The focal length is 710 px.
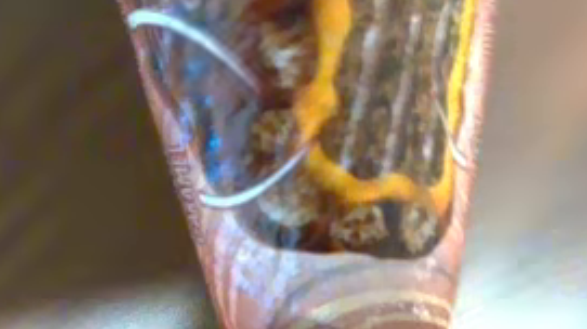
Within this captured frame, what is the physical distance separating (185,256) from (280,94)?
0.050 meters

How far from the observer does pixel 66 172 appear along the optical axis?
0.105m

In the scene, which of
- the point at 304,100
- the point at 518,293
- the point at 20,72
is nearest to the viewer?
the point at 304,100

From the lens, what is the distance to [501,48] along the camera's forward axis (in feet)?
0.376

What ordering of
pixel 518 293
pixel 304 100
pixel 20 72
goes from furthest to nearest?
pixel 518 293 → pixel 20 72 → pixel 304 100

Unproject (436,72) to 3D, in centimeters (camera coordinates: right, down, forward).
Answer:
(1.5, -1.0, 7.2)

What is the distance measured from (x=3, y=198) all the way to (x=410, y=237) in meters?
0.063

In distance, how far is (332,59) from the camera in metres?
0.069

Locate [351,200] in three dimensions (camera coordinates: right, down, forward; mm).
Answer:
(6, 4, 71)

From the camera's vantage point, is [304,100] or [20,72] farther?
[20,72]

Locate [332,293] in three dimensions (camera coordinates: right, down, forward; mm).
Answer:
(4, 13, 72)

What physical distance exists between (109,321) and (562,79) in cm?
8.4

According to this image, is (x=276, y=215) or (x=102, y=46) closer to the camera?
(x=276, y=215)

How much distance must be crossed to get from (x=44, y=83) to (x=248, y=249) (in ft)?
0.151

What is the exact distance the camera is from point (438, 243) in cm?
7.5

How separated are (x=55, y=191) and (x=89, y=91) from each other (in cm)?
1.6

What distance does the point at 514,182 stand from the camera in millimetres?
120

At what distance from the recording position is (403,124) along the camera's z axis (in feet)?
0.235

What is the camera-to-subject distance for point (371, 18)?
69 mm

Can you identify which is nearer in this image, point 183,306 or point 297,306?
point 297,306

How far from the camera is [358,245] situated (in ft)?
0.236

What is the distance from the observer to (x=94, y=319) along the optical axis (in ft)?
0.365
